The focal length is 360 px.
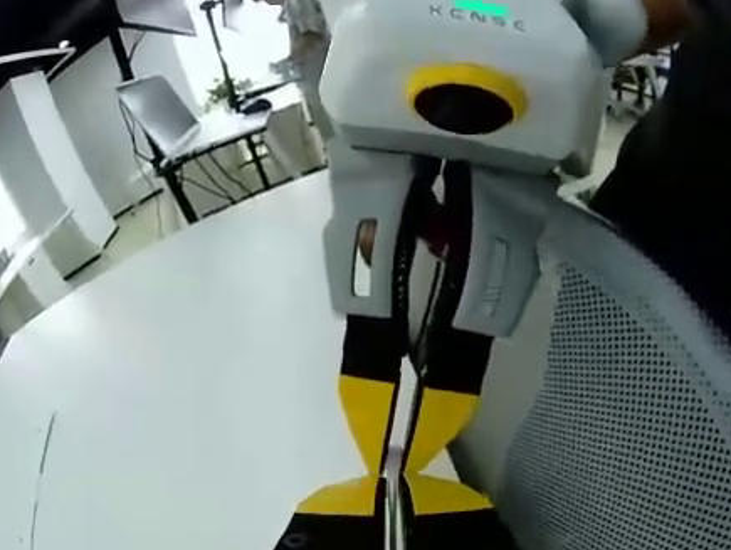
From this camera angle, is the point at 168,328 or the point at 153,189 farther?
the point at 153,189

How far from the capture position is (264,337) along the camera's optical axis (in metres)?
0.399

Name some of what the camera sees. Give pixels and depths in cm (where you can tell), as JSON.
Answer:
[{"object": "white table", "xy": [157, 461], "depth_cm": 29.4}, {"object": "clear resealable bag", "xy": [417, 377]}]

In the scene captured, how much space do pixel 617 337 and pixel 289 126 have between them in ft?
8.153

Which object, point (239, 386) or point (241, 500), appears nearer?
point (241, 500)

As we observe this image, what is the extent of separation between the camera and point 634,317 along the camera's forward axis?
0.488ft

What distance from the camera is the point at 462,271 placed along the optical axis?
0.398 ft

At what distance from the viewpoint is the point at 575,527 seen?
16.6cm

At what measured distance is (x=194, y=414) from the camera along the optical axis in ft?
1.094

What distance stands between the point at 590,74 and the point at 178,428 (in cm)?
42.0

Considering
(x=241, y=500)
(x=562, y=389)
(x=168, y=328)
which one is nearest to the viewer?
(x=562, y=389)

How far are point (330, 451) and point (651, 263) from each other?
26.7 centimetres

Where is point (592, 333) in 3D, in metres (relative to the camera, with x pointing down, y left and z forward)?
(0.032, -0.134, 0.179)

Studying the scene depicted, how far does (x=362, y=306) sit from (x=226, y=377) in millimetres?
302

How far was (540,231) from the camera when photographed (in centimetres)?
11.5

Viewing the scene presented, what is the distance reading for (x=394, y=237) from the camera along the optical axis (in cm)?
12.1

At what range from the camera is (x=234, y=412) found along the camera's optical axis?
324 millimetres

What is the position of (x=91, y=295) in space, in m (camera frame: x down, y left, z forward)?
(0.028, 0.666, 0.676)
